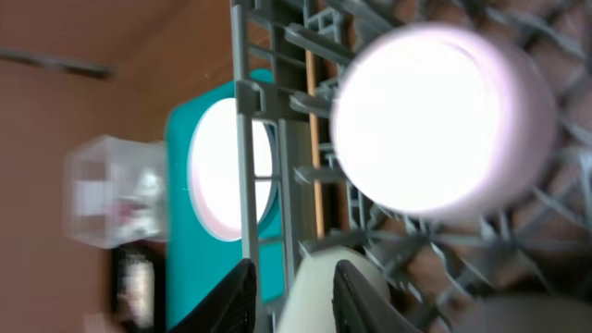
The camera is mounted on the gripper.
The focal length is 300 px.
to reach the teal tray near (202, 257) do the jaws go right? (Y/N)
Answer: N
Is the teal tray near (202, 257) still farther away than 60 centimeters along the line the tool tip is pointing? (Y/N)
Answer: N
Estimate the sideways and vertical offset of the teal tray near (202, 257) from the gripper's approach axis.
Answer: left by 14.6 centimeters, then down by 25.7 centimeters
